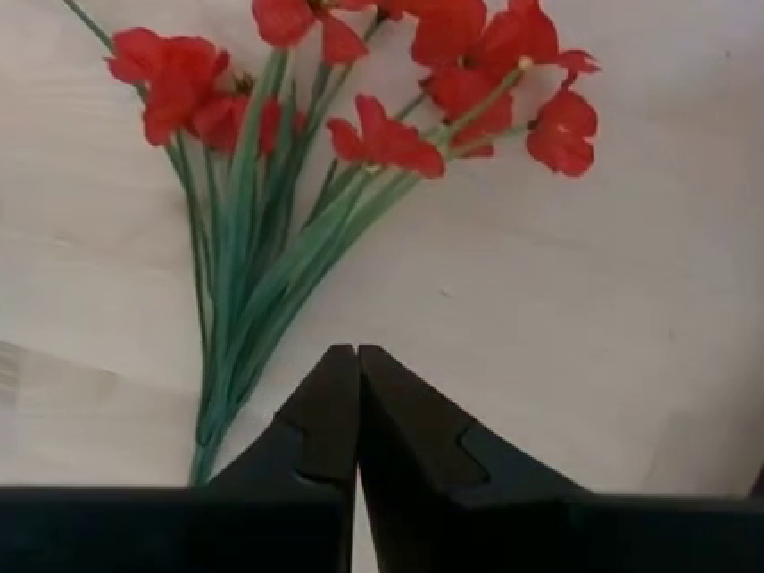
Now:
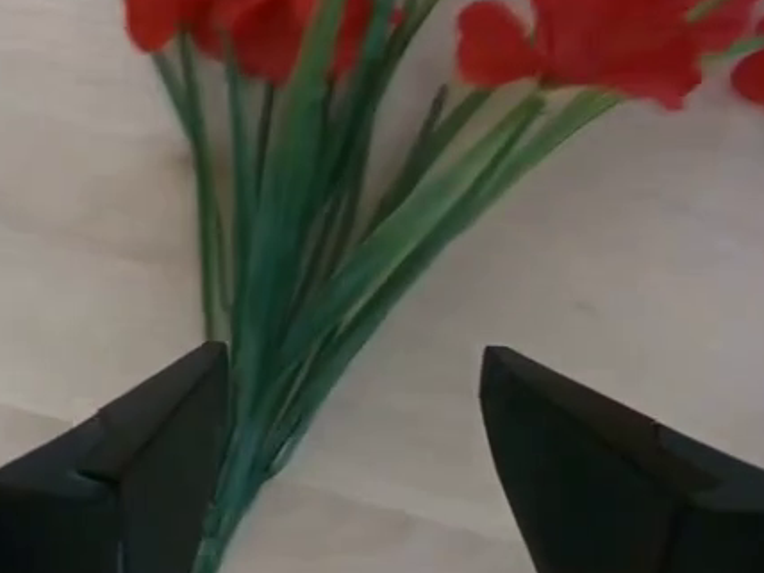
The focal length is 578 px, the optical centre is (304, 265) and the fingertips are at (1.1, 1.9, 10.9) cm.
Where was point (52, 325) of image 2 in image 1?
[106, 310]
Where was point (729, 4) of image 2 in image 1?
[478, 117]
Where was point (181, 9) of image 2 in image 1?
[175, 121]
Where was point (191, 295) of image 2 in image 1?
[190, 290]
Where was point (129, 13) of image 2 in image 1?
[146, 127]
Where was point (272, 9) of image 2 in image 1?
[226, 121]
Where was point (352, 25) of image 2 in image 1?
[267, 131]
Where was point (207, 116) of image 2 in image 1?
[195, 179]
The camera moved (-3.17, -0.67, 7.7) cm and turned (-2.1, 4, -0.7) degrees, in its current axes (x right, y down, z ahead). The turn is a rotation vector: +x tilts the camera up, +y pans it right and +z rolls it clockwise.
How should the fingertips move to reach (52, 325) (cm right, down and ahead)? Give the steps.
Same point in image 1: (106, 310)
Lens distortion: small
Corrected for the turn = (106, 310) rotated by (2.1, -4, 0.7) degrees = (60, 287)
Parallax in y = 287 − 325 = -38 px
Pixels from centre = 287 − 265 = 22 px
Depth = (focal length × move down − pixels from centre × move ahead) / parallax = (578 × (-0.67) − 22 × 7.7) / (-38) = (-387.26 − 169.4) / (-38) = -556.66 / (-38) = 14.6 cm
Right of the camera = (x − centre x) × depth / focal length = (52 − 304) × 14.6 / 578 = -6.4 cm
Down from the camera = (y − centre y) × depth / focal length = (325 − 265) × 14.6 / 578 = 1.5 cm
Offset = (right, down, depth) − fingertips = (-6.4, 1.5, 14.6) − (1.1, 1.9, 10.9) = (-7.5, -0.4, 3.7) cm
Would closing now pinch that exact spot? no
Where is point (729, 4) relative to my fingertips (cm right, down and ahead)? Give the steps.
Same point in image 1: (478, 117)
Lens distortion: small
Corrected for the turn = (478, 117) rotated by (2.1, -4, 0.7) degrees = (438, 99)
Parallax in x = 438 − 729 = -291 px
Pixels from centre = 438 − 304 = 134 px
Depth = (focal length × move right − pixels from centre × move ahead) / parallax = (578 × (-3.17) − 134 × 7.7) / (-291) = (-1832.26 − 1031.8) / (-291) = -2864.06 / (-291) = 9.8 cm
Right of the camera = (x − centre x) × depth / focal length = (729 − 304) × 9.8 / 578 = 7.2 cm
Down from the camera = (y − centre y) × depth / focal length = (4 − 265) × 9.8 / 578 = -4.4 cm
Offset = (right, down, depth) − fingertips = (7.2, -4.4, 9.8) − (1.1, 1.9, 10.9) = (6.1, -6.3, -1.1) cm
Would closing now pinch that exact spot? no
